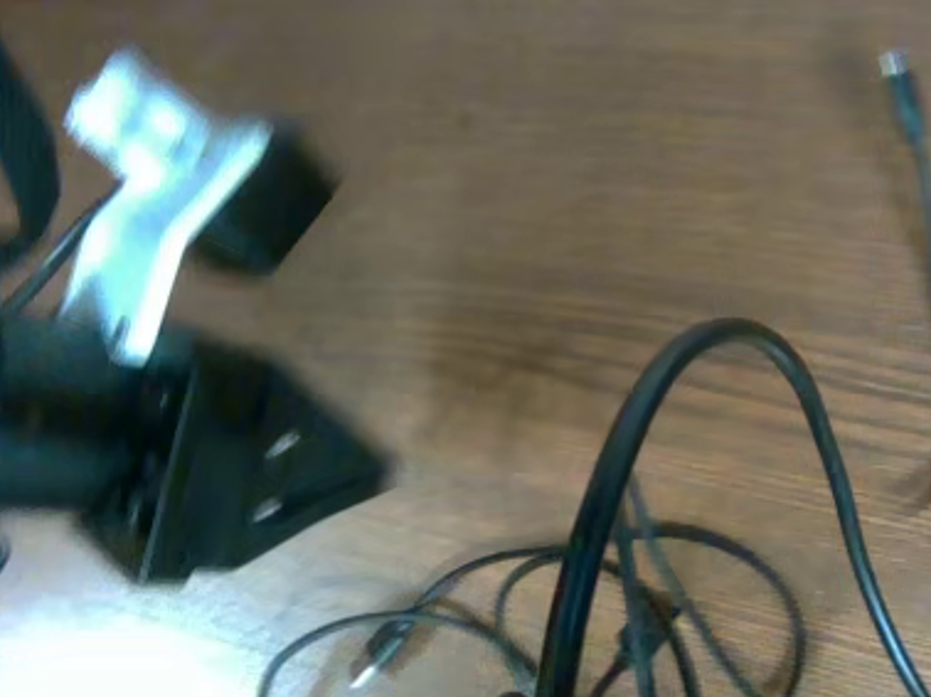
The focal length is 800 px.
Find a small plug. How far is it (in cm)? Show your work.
Pixel: (895, 62)
Endpoints: (890, 50), (919, 142)
Apparent size = √((919 - 890)² + (142 - 50)²) = 96 px
Physical size ≈ 3.6 cm
Depth = focal length · physical size / apparent size = 800 · 3.6 / 96 = 30.0 cm
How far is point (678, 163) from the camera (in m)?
0.31
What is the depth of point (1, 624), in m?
0.40
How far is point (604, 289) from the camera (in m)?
0.31
